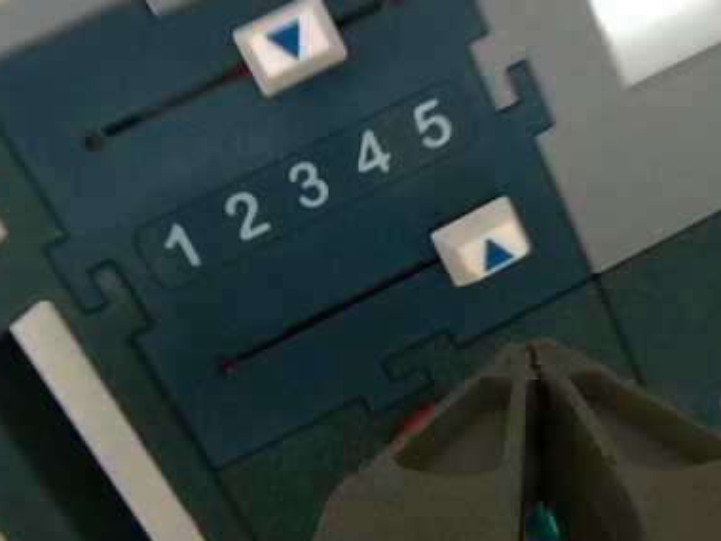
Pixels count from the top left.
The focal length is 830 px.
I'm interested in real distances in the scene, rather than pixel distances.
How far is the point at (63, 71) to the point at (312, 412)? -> 90 mm
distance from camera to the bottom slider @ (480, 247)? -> 172 mm
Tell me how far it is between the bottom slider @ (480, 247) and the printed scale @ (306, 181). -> 40 mm
